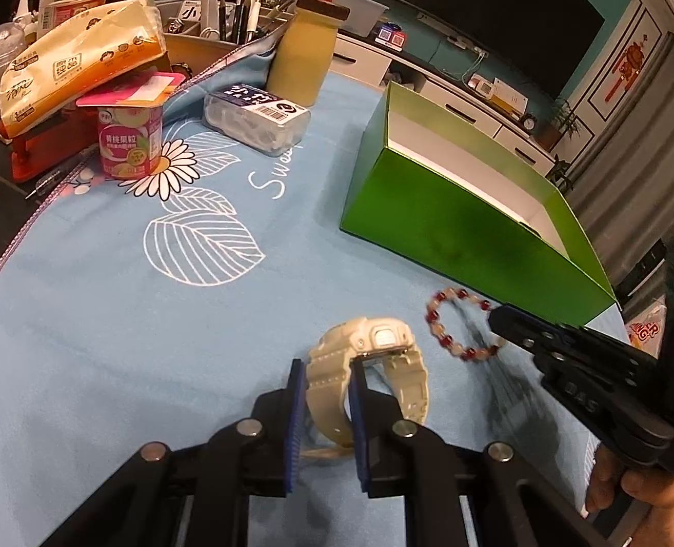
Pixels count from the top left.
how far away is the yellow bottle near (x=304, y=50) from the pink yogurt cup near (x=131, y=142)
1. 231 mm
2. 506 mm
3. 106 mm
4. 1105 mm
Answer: 1.
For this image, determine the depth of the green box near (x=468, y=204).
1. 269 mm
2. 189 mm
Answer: 2.
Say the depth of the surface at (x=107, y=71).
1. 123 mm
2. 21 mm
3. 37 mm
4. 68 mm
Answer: 1.
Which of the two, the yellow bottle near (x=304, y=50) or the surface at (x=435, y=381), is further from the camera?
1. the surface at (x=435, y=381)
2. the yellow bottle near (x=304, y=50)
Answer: 2.
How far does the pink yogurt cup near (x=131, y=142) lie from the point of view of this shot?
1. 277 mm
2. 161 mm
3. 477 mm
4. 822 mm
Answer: 2.
